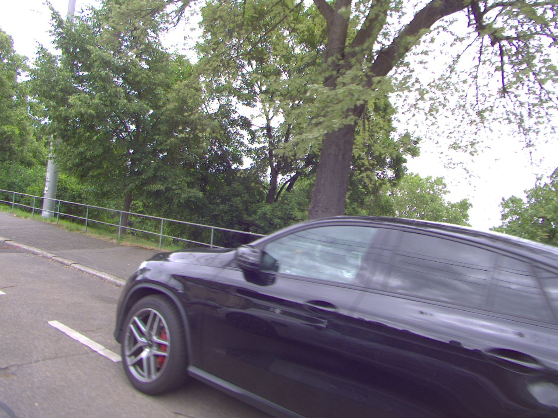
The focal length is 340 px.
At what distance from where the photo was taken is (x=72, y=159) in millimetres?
10901

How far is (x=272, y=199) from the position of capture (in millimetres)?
18250

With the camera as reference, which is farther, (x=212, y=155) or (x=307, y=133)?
(x=212, y=155)

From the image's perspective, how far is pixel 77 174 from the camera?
11.6 meters

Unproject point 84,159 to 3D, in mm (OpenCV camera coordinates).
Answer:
(-5653, -1379, 10470)

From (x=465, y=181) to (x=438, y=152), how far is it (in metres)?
1.53

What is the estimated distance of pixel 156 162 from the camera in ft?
37.6

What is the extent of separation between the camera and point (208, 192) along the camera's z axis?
15.3m

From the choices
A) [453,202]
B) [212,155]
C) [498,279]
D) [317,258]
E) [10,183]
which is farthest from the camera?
[453,202]

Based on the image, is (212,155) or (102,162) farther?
(212,155)

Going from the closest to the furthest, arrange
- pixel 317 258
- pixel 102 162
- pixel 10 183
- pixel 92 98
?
pixel 317 258
pixel 92 98
pixel 102 162
pixel 10 183

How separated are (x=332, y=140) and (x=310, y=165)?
38.3ft

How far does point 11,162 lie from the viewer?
20.7m

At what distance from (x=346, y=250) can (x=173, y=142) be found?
28.1 feet

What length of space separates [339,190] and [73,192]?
16.6 meters

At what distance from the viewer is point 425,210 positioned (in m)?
43.8

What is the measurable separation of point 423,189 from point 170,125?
37.6 metres

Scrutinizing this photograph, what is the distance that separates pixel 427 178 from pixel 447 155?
129 ft

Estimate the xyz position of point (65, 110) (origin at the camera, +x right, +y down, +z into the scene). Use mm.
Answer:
(-5693, -2535, 9675)

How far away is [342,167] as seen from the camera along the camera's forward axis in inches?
294

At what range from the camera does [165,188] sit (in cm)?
1148

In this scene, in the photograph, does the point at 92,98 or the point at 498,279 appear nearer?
the point at 498,279

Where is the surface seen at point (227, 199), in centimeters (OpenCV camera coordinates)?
(-218, -38, 1519)
